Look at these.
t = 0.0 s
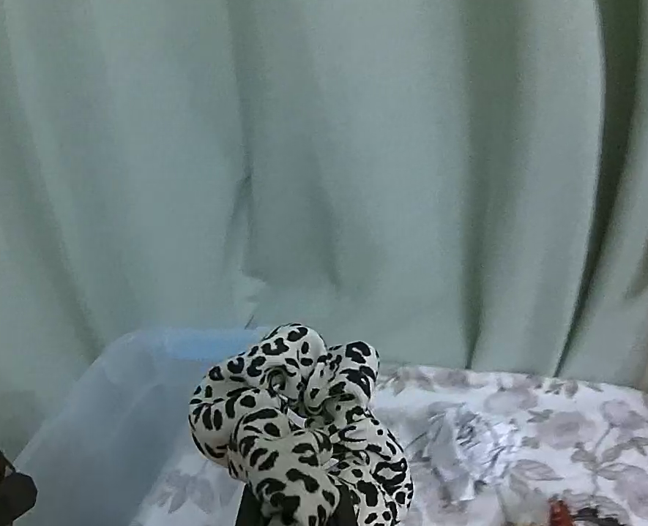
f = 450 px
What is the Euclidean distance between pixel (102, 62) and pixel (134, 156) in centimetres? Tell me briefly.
approx 10.7 centimetres
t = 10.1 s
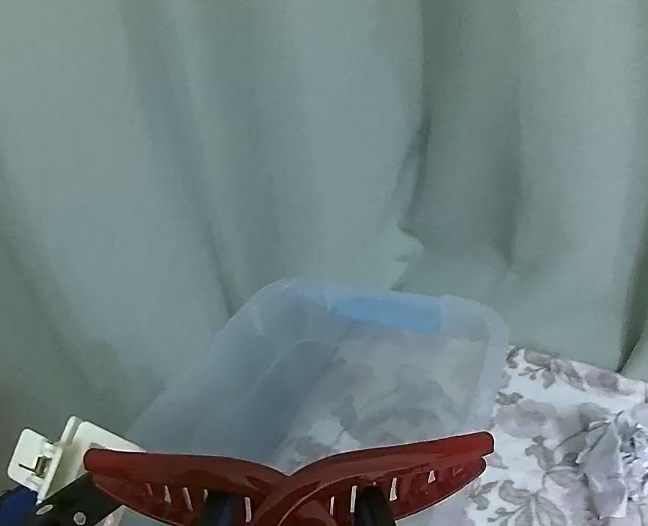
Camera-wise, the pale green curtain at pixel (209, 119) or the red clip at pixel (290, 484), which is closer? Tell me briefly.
the red clip
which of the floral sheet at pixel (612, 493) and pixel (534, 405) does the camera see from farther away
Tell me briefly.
Looks like pixel (534, 405).
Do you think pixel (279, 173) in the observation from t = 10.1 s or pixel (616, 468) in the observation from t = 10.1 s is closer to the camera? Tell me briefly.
Going with pixel (616, 468) in the observation from t = 10.1 s.
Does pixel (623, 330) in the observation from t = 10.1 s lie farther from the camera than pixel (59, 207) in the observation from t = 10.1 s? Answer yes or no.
Yes
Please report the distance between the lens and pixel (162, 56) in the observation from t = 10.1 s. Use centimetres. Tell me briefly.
About 33.6 centimetres from the camera.
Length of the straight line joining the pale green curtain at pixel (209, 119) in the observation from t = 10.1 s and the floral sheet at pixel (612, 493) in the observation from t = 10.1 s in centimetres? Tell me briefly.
About 49.1 centimetres apart.
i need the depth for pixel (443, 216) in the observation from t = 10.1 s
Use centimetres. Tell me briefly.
About 47.7 centimetres.
